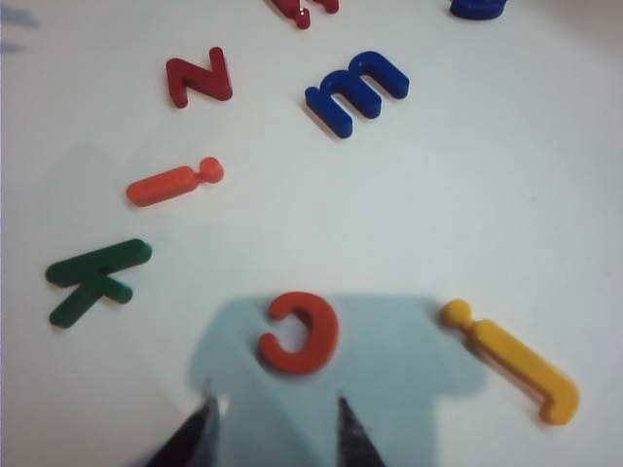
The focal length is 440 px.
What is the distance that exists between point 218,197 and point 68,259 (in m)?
0.053

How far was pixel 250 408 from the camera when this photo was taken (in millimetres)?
125

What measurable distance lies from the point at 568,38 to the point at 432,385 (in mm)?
140

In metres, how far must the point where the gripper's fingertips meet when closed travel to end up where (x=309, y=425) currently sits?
0.032

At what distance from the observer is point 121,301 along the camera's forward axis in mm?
136

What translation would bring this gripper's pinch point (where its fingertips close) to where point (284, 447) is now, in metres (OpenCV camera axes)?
(0.000, 0.021, 0.025)

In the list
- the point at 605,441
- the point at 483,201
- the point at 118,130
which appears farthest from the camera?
the point at 118,130

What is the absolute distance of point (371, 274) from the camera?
0.453 feet

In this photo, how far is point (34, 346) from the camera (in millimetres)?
136

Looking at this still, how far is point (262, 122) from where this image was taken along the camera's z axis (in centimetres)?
16.3

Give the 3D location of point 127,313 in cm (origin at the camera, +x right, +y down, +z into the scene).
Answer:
(-5.9, 2.5, 13.8)

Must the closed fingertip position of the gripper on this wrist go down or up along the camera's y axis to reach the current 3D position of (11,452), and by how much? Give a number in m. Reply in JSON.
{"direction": "down", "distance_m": 0.025}

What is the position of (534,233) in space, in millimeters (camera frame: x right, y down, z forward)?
(68, 1, 140)

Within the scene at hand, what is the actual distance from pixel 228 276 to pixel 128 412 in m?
0.047

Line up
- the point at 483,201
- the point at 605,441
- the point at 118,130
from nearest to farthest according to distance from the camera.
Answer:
the point at 605,441 → the point at 483,201 → the point at 118,130

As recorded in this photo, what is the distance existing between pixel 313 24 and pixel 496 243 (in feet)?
0.369

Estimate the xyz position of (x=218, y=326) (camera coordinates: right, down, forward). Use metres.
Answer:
(-0.030, 0.029, 0.135)

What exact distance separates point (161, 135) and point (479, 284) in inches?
4.79

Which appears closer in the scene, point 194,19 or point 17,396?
point 17,396

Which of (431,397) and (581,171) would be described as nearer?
(431,397)

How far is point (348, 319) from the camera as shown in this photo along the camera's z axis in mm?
133

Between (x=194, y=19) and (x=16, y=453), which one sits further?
(x=194, y=19)

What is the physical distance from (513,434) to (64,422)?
12.5 cm

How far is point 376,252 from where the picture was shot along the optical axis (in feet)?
0.461

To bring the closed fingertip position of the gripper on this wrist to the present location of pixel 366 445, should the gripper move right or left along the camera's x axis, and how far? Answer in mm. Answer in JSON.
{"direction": "right", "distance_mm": 18}

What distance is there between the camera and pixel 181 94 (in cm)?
16.5

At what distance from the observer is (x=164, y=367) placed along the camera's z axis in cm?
13.1
